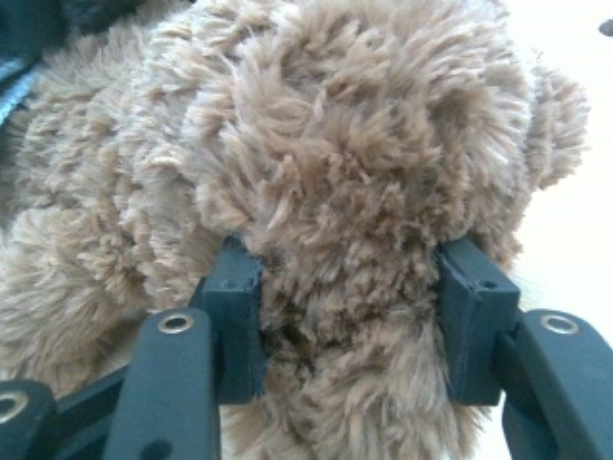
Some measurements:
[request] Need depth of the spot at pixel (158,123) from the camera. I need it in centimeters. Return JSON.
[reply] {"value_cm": 9.1}
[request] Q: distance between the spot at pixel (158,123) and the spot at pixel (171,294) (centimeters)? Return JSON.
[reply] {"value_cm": 3.9}
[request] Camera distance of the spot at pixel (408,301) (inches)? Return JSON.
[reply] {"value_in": 3.3}
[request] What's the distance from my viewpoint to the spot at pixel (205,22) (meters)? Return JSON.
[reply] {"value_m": 0.085}
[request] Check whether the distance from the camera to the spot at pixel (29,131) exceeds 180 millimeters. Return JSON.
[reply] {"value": false}
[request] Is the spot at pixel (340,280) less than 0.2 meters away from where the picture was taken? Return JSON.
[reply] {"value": true}
